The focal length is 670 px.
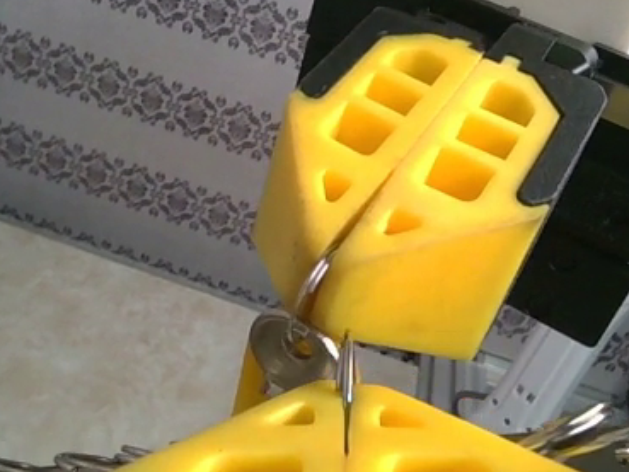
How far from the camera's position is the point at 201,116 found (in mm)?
853

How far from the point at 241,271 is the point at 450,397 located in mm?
331

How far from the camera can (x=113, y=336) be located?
2.579ft

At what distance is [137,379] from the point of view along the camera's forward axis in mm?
744

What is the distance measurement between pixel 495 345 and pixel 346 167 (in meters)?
0.860

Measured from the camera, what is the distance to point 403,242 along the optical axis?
4.06 inches

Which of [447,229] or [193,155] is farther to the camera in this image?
[193,155]

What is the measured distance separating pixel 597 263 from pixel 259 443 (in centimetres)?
11.5

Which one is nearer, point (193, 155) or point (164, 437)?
point (164, 437)

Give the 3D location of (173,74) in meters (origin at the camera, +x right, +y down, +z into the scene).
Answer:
(-0.177, -0.203, 0.832)

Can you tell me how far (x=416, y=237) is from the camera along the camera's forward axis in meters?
0.104

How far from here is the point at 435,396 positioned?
840 mm

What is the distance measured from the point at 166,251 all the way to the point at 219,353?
21.9 centimetres

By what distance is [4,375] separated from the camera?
702mm

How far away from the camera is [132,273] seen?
88.7 centimetres

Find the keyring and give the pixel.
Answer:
[346, 365]

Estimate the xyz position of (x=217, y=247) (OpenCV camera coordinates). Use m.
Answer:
(-0.134, 0.015, 0.943)
